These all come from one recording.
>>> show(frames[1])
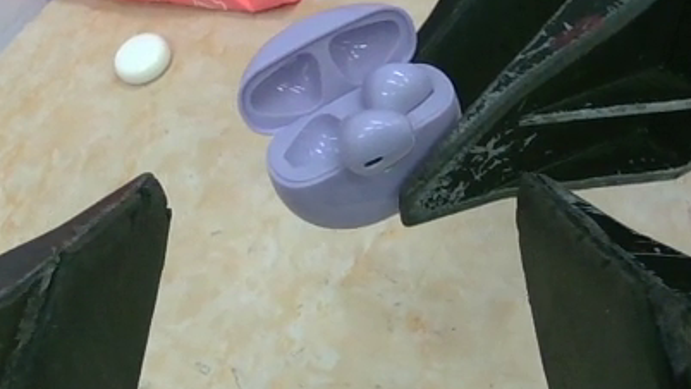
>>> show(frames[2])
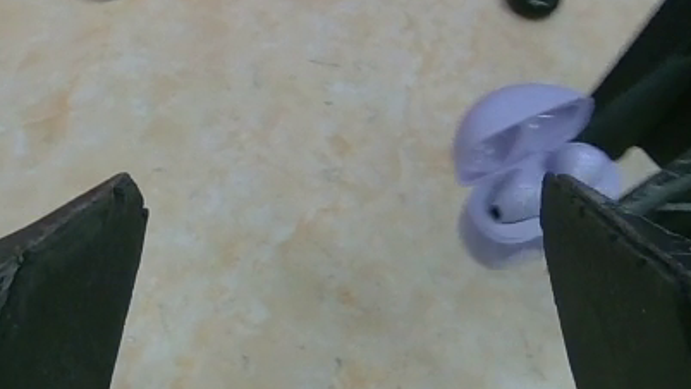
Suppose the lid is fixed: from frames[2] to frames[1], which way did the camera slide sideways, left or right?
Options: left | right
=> right
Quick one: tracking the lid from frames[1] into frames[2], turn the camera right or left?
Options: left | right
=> right
